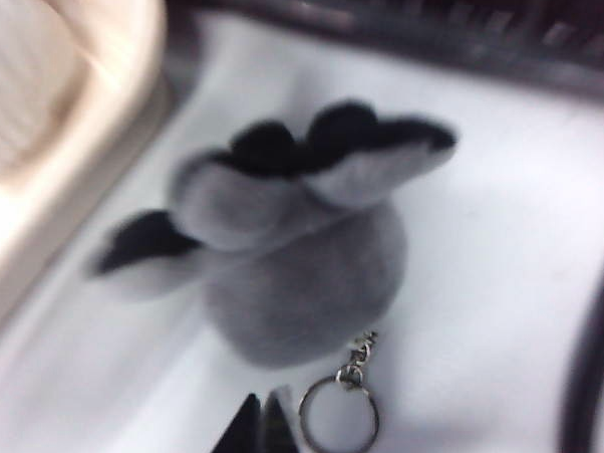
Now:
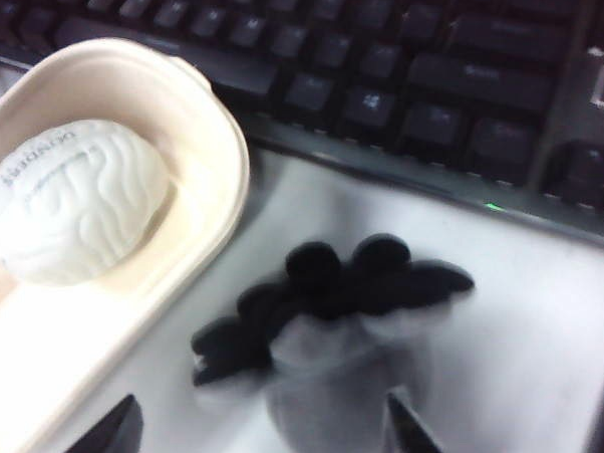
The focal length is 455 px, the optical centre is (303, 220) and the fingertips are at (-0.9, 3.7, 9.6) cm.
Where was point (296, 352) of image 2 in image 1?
[216, 221]
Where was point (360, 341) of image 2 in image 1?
[307, 209]
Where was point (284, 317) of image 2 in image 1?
[195, 170]
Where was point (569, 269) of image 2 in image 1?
[570, 135]
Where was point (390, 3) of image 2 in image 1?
out of view
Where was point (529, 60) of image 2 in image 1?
out of view
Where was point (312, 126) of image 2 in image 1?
out of view
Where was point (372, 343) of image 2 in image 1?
[324, 213]
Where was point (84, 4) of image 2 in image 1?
out of view
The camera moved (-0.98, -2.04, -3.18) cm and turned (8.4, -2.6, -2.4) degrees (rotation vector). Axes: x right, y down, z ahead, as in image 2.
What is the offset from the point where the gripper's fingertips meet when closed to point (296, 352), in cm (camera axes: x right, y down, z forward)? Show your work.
Match in image 1: (216, 221)
Lens distortion: small
With the camera's turn undone = (216, 221) rotated by (-8.4, 2.6, 2.4) degrees = (235, 285)
Shift in y = 285 − 352 = -67 px
Pixels from centre = 285 − 220 = 65 px
Depth = (focal length × move down − pixels from centre × move ahead) / shift = (455 × (-2.04) − 65 × (-3.18)) / (-67) = (-928.2 − (-206.7)) / (-67) = -721.5 / (-67) = 10.8 cm
Right of the camera = (x − centre x) × depth / focal length = (296 − 303) × 10.8 / 455 = -0.2 cm
Down from the camera = (y − centre y) × depth / focal length = (352 − 220) × 10.8 / 455 = 3.1 cm
From the fingertips = (right, down, depth) − fingertips = (-0.2, 3.1, 10.8) − (-0.9, 3.7, 9.6) = (0.7, -0.6, 1.2) cm
Would the fingertips close on that exact spot? maybe
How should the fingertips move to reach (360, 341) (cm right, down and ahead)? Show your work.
Match in image 1: (307, 209)
Lens distortion: small
With the camera's turn undone = (307, 209) rotated by (-8.4, 2.6, 2.4) degrees = (327, 277)
Shift in y = 277 − 341 = -64 px
Pixels from centre = 277 − 220 = 57 px
Depth = (focal length × move down − pixels from centre × move ahead) / shift = (455 × (-2.04) − 57 × (-3.18)) / (-64) = (-928.2 − (-181.26)) / (-64) = -746.94 / (-64) = 11.7 cm
Right of the camera = (x − centre x) × depth / focal length = (360 − 303) × 11.7 / 455 = 1.5 cm
Down from the camera = (y − centre y) × depth / focal length = (341 − 220) × 11.7 / 455 = 3.1 cm
From the fingertips = (right, down, depth) − fingertips = (1.5, 3.1, 11.7) − (-0.9, 3.7, 9.6) = (2.4, -0.6, 2.1) cm
Would the fingertips close on that exact spot? no
